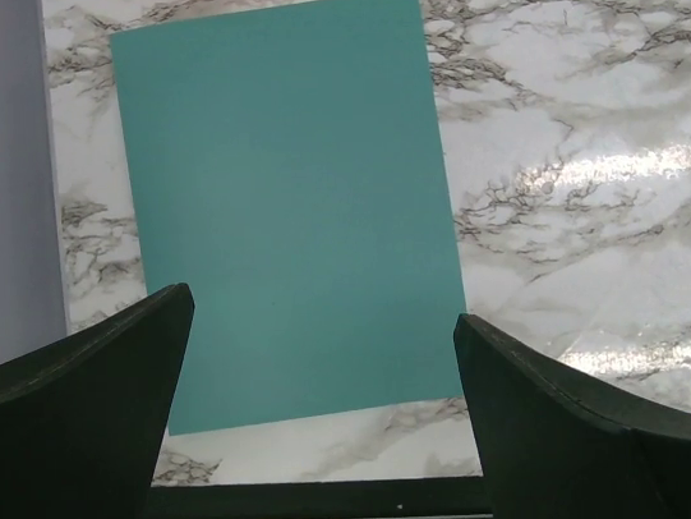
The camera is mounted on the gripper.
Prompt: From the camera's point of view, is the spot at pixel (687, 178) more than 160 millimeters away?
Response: Yes

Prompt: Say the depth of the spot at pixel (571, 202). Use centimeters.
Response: Roughly 36.3 centimeters

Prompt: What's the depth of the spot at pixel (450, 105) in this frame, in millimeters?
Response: Roughly 370 millimeters

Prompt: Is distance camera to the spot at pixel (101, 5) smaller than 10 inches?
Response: No

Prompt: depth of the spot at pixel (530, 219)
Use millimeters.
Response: Roughly 366 millimeters

